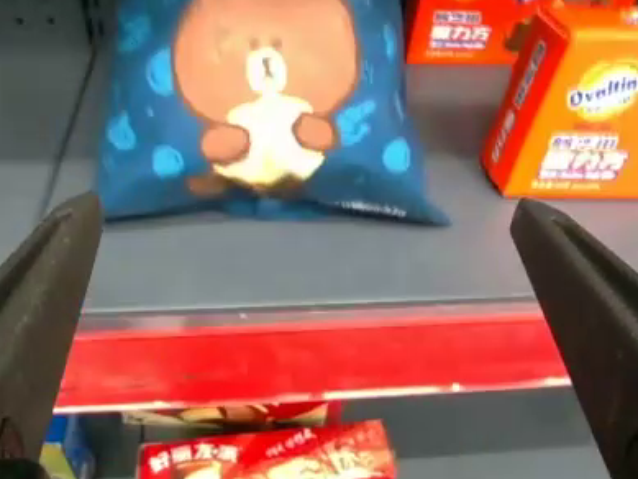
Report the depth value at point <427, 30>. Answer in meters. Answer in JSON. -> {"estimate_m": 0.437}
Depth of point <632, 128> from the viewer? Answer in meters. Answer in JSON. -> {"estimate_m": 0.303}
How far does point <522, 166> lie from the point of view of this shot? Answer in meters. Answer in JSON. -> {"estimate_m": 0.315}
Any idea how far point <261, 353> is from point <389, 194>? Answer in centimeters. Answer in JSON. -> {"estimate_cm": 10.1}
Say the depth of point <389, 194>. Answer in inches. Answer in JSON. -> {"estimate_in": 10.8}
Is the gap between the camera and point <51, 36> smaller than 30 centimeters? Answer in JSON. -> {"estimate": false}
